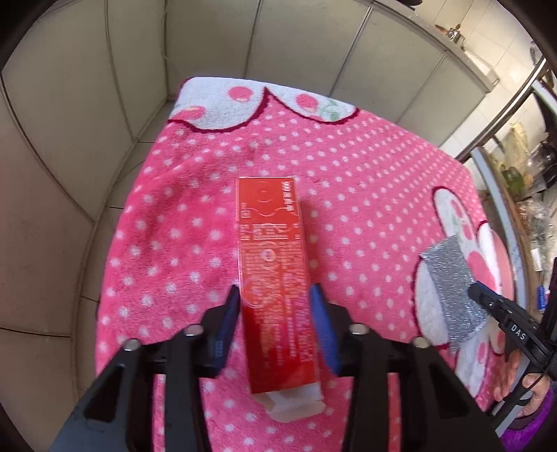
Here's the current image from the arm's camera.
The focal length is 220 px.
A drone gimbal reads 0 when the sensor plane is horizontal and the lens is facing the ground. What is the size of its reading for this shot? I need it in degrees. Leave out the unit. 29
